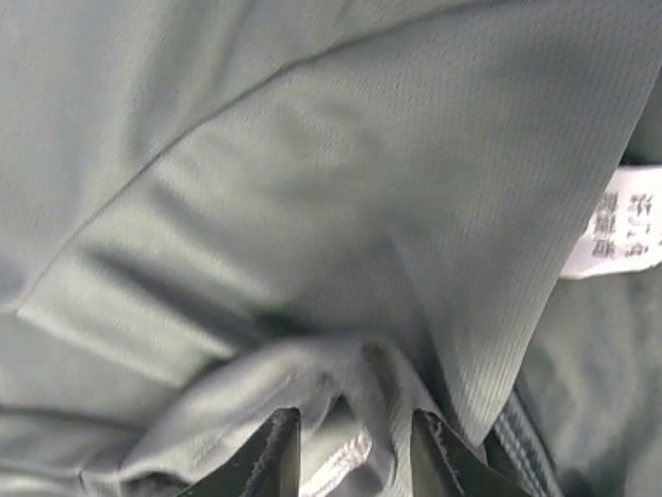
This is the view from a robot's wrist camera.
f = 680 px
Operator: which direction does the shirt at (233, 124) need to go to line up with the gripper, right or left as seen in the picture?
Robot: right
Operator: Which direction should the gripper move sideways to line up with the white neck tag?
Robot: right
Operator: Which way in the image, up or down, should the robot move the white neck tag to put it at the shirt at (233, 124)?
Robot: up
